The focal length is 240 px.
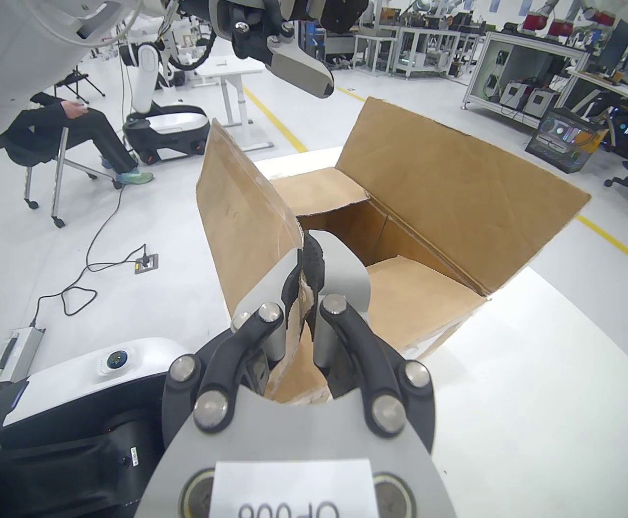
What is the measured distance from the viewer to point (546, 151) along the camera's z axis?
199.6 cm

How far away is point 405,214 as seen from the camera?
31.2 cm

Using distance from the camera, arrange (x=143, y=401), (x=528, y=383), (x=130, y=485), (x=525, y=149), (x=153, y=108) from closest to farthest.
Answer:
(x=528, y=383) → (x=130, y=485) → (x=143, y=401) → (x=153, y=108) → (x=525, y=149)

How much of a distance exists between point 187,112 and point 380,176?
7.331 feet

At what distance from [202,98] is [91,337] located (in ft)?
10.932

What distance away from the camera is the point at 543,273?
3.921 ft

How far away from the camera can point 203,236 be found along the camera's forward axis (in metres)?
1.379

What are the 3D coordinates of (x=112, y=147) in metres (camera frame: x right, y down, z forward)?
(-1.354, -0.738, 1.597)

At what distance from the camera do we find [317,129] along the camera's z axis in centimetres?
247.3

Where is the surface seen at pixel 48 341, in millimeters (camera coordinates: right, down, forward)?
(-1123, 391, 962)

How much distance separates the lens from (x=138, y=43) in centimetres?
157.7

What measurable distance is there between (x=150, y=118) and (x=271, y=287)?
95.63 inches

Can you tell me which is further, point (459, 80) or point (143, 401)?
point (459, 80)

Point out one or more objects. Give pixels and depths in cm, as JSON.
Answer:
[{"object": "box", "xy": [460, 186], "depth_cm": 25.9}]

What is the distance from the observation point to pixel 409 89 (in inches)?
137.16

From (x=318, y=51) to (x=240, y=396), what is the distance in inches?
228.34

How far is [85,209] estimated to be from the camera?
1.579 metres

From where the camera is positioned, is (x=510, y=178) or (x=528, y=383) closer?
(x=510, y=178)
